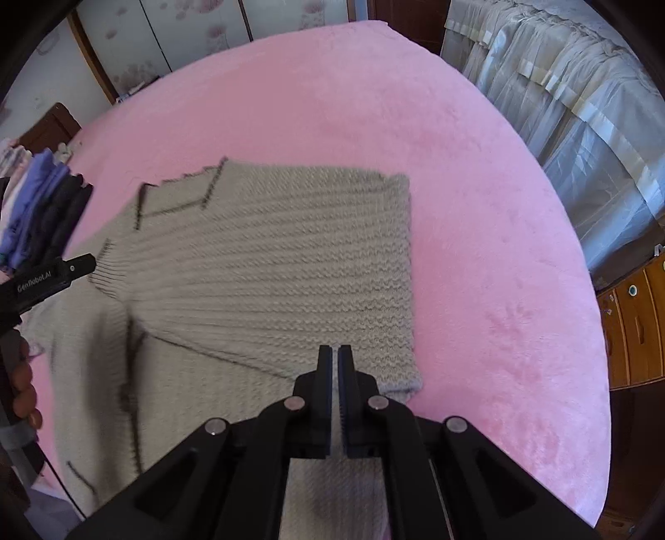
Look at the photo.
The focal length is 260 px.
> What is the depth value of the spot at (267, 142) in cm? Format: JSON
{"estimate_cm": 29}
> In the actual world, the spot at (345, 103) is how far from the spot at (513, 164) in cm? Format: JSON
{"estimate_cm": 25}
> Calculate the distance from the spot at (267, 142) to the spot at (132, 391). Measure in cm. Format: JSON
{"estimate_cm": 33}
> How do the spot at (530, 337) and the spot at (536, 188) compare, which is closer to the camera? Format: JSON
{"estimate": "spot at (530, 337)"}
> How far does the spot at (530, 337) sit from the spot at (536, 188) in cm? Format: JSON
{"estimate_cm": 19}
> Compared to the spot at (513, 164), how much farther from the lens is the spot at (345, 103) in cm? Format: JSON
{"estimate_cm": 7}
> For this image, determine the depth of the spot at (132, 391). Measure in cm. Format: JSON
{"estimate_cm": 18}
